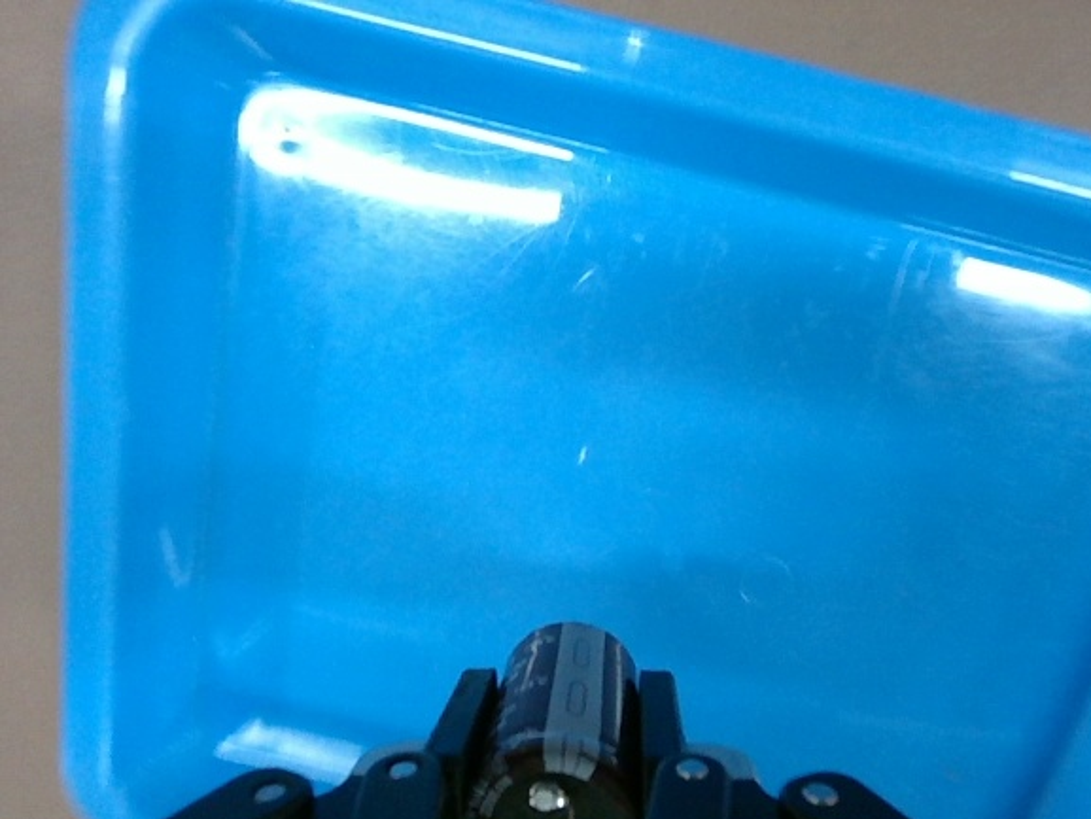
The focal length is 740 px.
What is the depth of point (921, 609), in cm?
22.7
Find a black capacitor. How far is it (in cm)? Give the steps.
Location: (556, 795)
Opposite edges: (490, 755), (638, 762)
Apparent span = √((638 - 490)² + (762 - 755)²) = 148 px
Actual span ≈ 2.6 cm
Depth = focal length · actual span / apparent span = 740 · 2.6 / 148 = 13.0 cm
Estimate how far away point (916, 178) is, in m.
0.172
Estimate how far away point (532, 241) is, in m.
0.199
